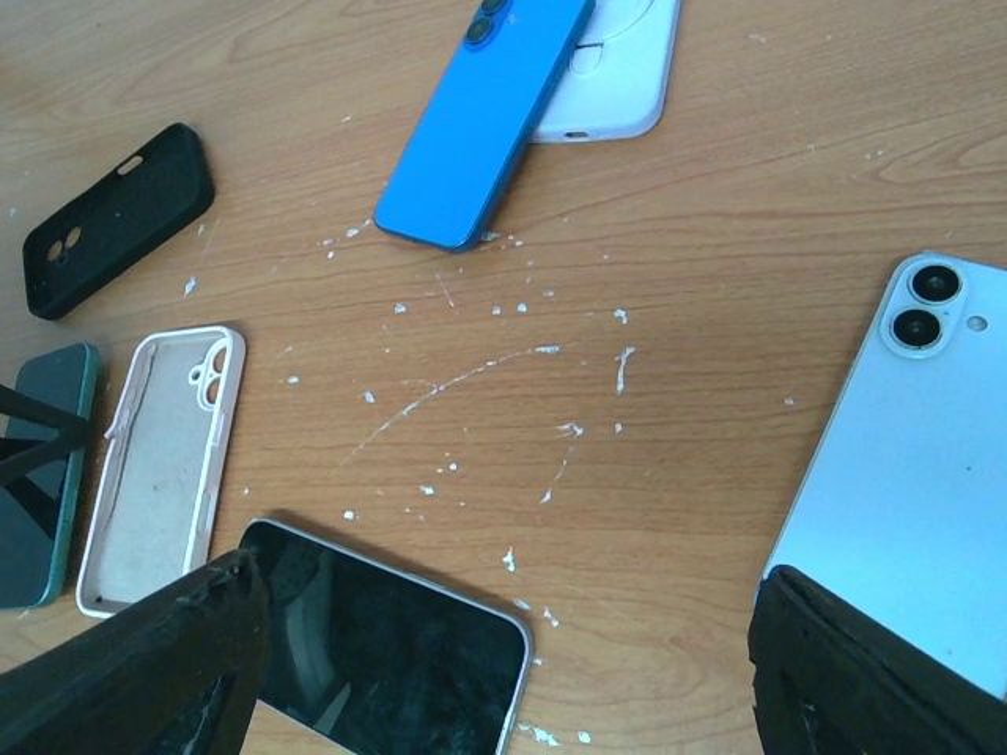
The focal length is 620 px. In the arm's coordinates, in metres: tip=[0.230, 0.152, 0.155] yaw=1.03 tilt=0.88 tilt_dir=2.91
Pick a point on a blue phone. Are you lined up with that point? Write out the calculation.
Blue phone: at (474, 132)
Spot straight below the gripper: (655, 588)
Offset right in the image: about -0.065 m
Offset up in the image: about 0.209 m
Image right, in the arm's axes = (cos(yaw), sin(yaw)) = (cos(1.03), sin(1.03)) = (0.515, 0.857)
Image up, in the arm's axes = (-sin(yaw), cos(yaw)) = (-0.857, 0.515)
Move = offset right * image right + offset up * image up = -0.065 * (0.515, 0.857) + 0.209 * (-0.857, 0.515) = (-0.213, 0.052) m
Target = tip + move = (0.230, 0.152) + (-0.213, 0.052) = (0.017, 0.204) m
Distance to move = sqrt((-0.213)^2 + 0.052^2) = 0.219 m
Lined up (within 0.02 m)? 0.219 >= 0.02, so no
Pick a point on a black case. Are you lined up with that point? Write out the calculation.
Black case: at (151, 197)
Spot straight below the gripper: (655, 588)
Offset right in the image: about -0.297 m
Offset up in the image: about 0.240 m
Image right, in the arm's axes = (cos(yaw), sin(yaw)) = (cos(1.03), sin(1.03)) = (0.515, 0.857)
Image up, in the arm's axes = (-sin(yaw), cos(yaw)) = (-0.857, 0.515)
Move = offset right * image right + offset up * image up = -0.297 * (0.515, 0.857) + 0.240 * (-0.857, 0.515) = (-0.359, -0.131) m
Target = tip + move = (0.230, 0.152) + (-0.359, -0.131) = (-0.129, 0.021) m
Distance to move = sqrt((-0.359)^2 + (-0.131)^2) = 0.382 m
Lined up (within 0.02 m)? 0.382 >= 0.02, so no
